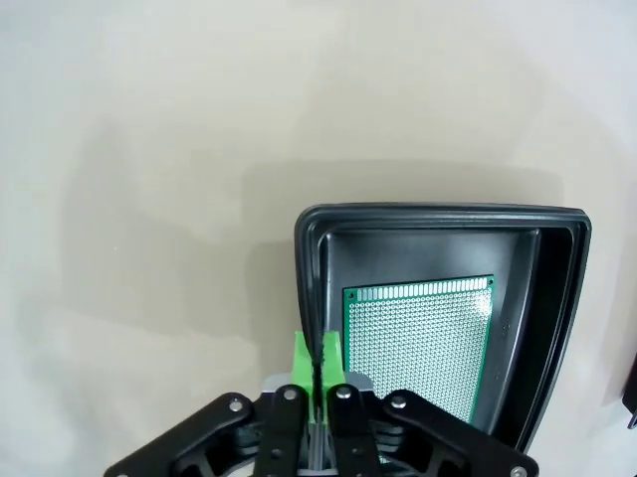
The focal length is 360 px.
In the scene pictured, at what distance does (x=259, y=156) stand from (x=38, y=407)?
0.703ft

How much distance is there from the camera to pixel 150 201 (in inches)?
5.73

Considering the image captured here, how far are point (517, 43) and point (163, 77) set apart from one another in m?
0.173

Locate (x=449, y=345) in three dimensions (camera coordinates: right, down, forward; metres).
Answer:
(0.066, 0.051, 0.168)

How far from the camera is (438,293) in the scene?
0.161 metres

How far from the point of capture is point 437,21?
14.0 cm

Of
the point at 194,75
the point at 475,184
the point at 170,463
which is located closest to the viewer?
the point at 170,463

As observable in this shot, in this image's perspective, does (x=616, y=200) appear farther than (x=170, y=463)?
Yes

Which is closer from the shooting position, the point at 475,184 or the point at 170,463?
the point at 170,463

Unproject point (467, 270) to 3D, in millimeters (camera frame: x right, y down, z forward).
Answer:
(70, 13, 161)

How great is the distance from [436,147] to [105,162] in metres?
0.151

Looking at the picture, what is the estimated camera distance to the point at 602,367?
206 mm

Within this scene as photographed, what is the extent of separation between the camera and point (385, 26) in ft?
0.454

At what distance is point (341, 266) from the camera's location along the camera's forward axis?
0.504 feet

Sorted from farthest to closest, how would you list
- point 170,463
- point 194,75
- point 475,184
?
1. point 475,184
2. point 194,75
3. point 170,463

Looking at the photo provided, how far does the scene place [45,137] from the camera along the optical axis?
0.132 meters

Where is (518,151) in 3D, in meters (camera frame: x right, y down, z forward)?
(0.101, -0.047, 0.158)

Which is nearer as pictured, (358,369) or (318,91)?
(318,91)

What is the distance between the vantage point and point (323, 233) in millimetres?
123

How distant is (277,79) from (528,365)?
0.191 m

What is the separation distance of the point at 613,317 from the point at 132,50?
33.7 centimetres

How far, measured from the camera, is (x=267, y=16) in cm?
13.3

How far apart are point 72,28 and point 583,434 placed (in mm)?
465
